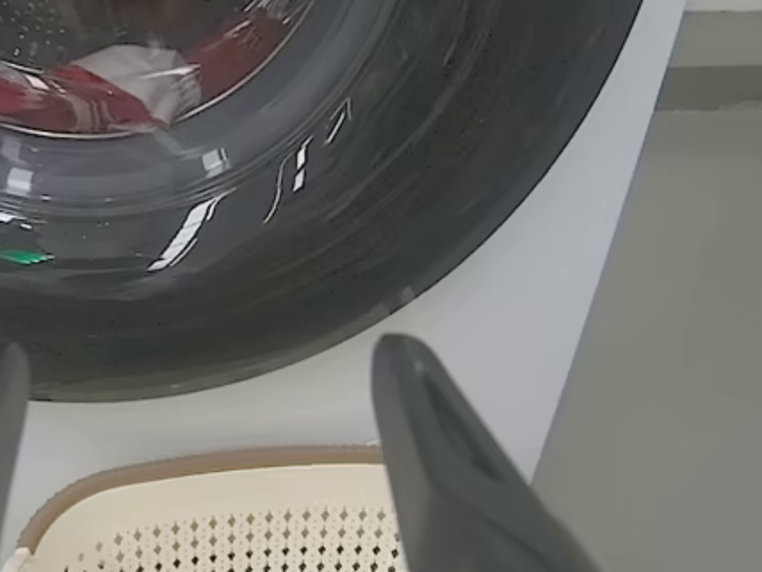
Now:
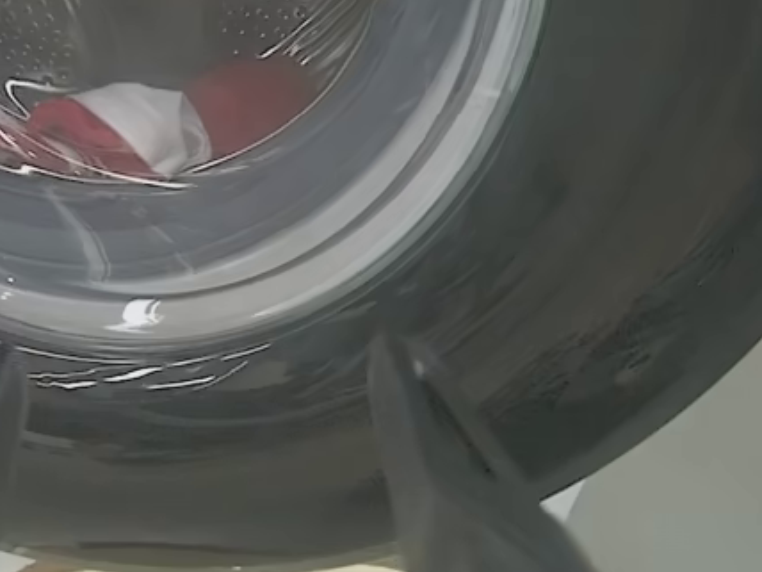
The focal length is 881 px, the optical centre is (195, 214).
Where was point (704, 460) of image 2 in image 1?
[695, 367]
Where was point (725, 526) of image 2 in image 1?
[717, 424]
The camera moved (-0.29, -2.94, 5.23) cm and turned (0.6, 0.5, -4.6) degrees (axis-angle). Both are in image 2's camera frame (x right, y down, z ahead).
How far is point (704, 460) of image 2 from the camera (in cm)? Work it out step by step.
Match in image 1: (695, 367)
Lens distortion: small
Corrected for the turn = (695, 367) rotated by (-0.6, -0.5, 4.6) degrees = (672, 415)
Parallax in y = 415 - 460 = -45 px
Pixels from centre = 415 - 214 = 201 px
Depth = (focal length * move down - pixels from centre * move ahead) / parallax = (881 * (-2.94) - 201 * 5.23) / (-45) = (-2590.14 - 1051.23) / (-45) = -3641.37 / (-45) = 80.9 cm
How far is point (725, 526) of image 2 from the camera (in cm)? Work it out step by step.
Match in image 1: (717, 424)
Lens distortion: too large to triangulate
Depth by eye: about 73.1 cm
